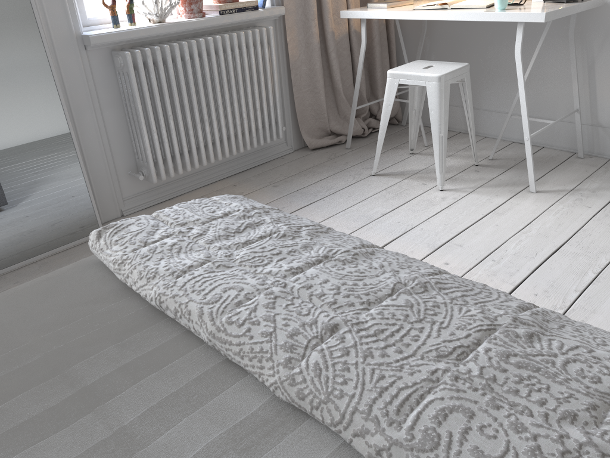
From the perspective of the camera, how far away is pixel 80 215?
7.48 feet

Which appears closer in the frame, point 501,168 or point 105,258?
point 105,258

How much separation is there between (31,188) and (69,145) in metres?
0.23

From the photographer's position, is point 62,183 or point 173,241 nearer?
point 173,241

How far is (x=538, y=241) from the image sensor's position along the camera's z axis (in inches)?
79.9

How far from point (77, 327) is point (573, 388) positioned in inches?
26.9

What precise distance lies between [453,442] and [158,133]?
2.23 metres

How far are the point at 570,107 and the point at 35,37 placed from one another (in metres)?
2.56

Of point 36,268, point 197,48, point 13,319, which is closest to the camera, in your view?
point 13,319

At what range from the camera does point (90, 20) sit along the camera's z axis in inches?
90.5

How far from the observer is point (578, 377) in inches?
22.4

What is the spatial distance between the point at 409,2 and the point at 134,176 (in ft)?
5.57

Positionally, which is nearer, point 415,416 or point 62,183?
point 415,416

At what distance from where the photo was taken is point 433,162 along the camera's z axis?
9.43 ft

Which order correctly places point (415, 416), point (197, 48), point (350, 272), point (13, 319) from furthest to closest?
1. point (197, 48)
2. point (13, 319)
3. point (350, 272)
4. point (415, 416)

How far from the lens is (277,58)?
2.96 m

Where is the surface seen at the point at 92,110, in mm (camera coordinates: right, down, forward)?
(-922, -504, 2288)

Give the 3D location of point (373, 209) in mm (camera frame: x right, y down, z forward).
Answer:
(310, -82, 2403)

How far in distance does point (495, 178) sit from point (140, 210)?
1.75 m

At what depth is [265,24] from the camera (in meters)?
2.84

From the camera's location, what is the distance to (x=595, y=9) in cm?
255

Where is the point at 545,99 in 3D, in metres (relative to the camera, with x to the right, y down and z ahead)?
(1.31, -0.70, 2.88)

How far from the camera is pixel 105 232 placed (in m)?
1.00
